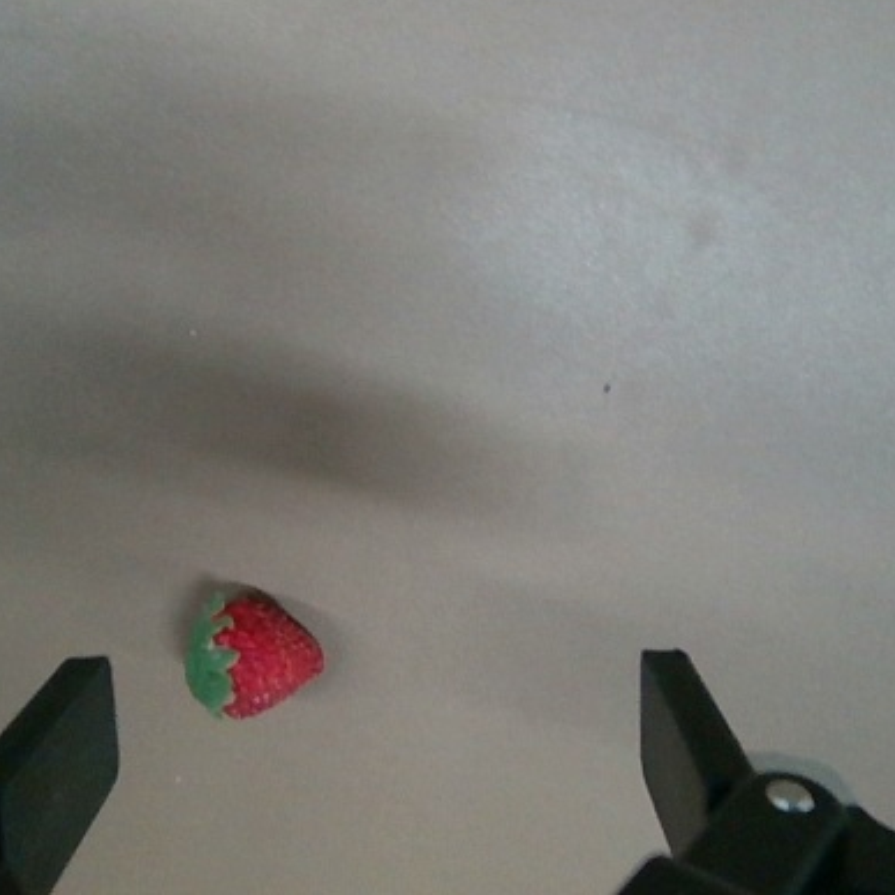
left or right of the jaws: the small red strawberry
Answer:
From what I can see, left.
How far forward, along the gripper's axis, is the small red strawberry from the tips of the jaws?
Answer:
67 millimetres ahead.
